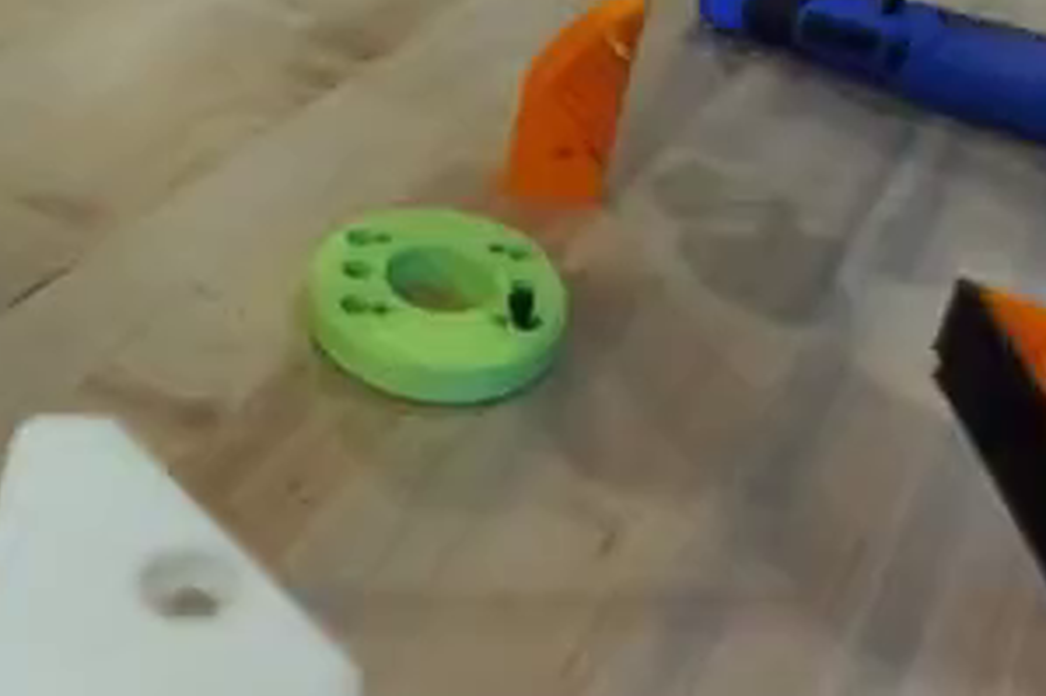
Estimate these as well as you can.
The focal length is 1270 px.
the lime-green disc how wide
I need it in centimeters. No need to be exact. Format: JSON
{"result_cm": 9}
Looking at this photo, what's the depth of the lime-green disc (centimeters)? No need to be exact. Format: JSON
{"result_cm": 46}
